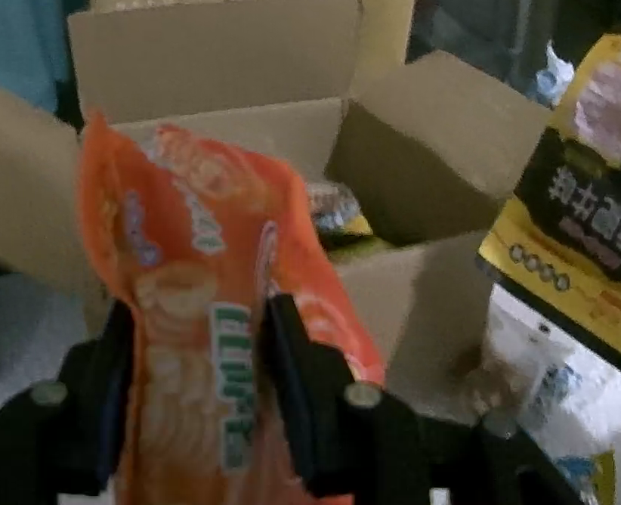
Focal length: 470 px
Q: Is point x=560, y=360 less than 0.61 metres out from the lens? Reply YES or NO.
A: YES
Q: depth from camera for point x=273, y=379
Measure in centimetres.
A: ~10.1 centimetres
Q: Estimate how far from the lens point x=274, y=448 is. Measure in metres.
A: ~0.096 metres
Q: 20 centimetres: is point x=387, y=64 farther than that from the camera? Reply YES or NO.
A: YES
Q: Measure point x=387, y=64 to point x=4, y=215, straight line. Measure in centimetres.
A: ~38.4 centimetres
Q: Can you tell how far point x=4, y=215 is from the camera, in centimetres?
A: ~20.1 centimetres
